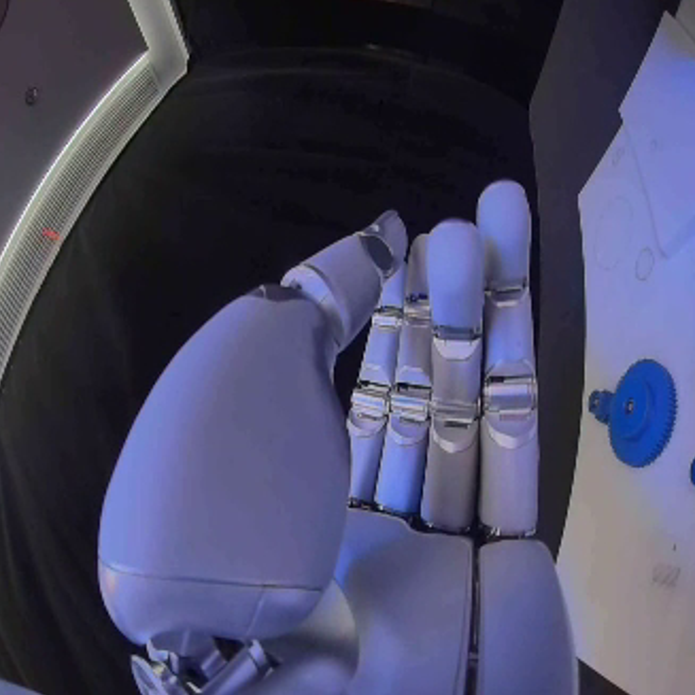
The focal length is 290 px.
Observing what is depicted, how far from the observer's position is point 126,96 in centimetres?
85.3

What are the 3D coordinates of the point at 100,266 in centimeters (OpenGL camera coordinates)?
(-80.8, 21.3, -72.0)

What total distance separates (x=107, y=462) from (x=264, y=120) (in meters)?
0.923

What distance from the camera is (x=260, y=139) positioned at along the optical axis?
2.505 feet

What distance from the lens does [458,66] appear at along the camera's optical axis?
2.472 ft

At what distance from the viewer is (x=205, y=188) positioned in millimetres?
736

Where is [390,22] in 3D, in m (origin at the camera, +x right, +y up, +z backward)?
(0.169, 0.879, -0.740)

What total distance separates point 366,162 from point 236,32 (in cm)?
95.4

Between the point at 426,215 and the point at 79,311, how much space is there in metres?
1.059

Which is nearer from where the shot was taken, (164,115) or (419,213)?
(419,213)

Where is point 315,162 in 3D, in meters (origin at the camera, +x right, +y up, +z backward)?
(-0.078, 0.390, -0.699)

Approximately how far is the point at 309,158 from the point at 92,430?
0.837 metres

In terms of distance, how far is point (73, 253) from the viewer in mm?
775

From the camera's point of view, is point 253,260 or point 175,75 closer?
point 253,260

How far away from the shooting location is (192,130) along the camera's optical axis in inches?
33.32

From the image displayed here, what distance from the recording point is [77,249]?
777mm

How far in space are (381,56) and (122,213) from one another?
3.357ft

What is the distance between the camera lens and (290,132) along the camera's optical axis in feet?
2.466

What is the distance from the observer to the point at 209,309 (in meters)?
0.616

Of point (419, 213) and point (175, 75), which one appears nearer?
point (419, 213)

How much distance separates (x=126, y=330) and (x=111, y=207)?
20.06 inches
